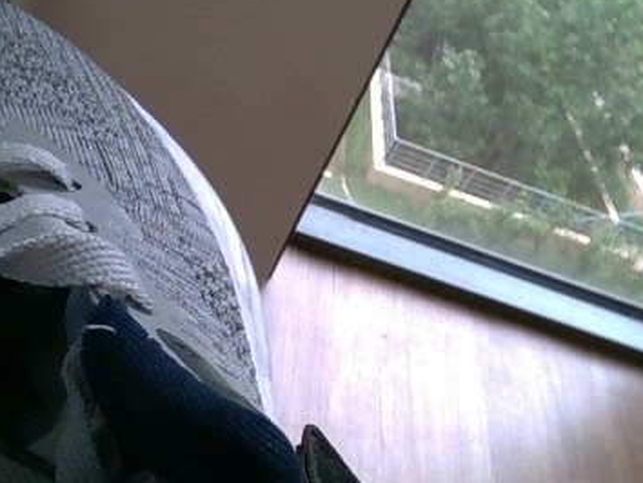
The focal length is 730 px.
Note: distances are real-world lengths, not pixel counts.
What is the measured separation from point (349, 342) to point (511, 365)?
255mm

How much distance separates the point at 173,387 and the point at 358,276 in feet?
3.179

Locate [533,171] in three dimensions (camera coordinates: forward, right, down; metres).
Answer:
(1.072, 0.294, -0.097)

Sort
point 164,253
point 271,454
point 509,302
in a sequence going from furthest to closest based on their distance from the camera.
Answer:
point 509,302 > point 164,253 > point 271,454

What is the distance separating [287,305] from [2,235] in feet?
2.714

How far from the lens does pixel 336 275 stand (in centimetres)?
102.0

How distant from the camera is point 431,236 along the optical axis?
1.148 meters

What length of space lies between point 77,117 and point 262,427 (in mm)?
94

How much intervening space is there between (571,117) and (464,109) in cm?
14.0

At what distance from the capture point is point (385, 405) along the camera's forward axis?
86.9 cm

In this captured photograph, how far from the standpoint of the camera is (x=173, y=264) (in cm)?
12.4

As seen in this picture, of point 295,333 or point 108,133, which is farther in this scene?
point 295,333

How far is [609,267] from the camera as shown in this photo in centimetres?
119.2

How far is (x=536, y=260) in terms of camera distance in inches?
46.36

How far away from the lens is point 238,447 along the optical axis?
0.230 ft

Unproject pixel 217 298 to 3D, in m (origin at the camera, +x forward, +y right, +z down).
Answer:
(0.123, -0.018, 0.010)

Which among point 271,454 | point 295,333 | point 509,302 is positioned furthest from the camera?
point 509,302

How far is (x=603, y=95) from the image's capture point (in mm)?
991

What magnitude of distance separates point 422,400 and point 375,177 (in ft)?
1.108

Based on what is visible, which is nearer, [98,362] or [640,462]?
[98,362]

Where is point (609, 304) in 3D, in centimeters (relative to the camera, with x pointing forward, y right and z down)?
(124.7, 46.7, 10.5)

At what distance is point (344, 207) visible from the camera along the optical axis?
3.678ft
